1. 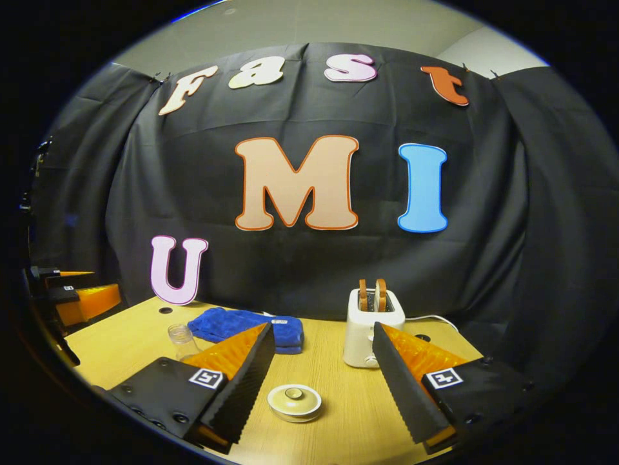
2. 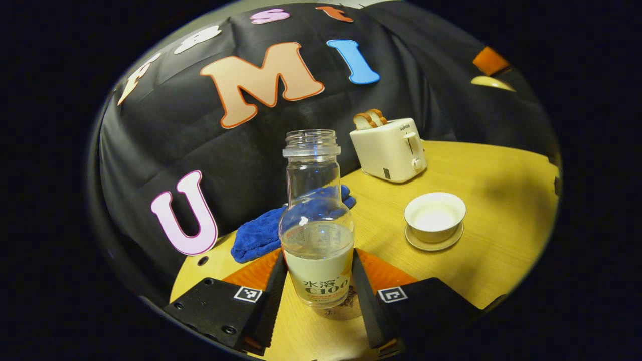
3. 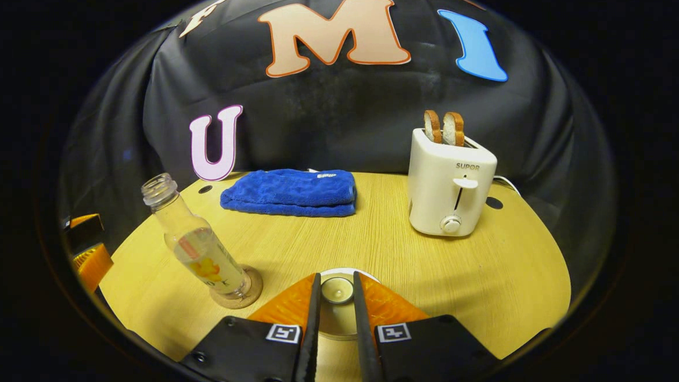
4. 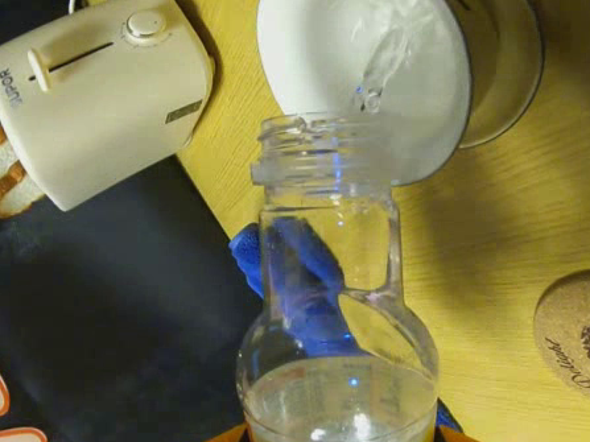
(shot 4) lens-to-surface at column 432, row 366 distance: 3.9 inches
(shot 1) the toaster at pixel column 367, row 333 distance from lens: 13.9 inches
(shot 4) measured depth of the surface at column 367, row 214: 3.7 inches
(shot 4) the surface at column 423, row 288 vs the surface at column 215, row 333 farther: the surface at column 215, row 333
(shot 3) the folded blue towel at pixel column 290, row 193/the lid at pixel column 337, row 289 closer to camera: the lid
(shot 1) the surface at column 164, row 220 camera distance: 27.8 inches
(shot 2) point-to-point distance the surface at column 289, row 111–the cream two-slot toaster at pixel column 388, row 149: 12.5 inches
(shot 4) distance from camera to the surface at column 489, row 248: 7.3 inches
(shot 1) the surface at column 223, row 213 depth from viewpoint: 26.3 inches
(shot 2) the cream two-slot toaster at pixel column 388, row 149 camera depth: 12.9 inches
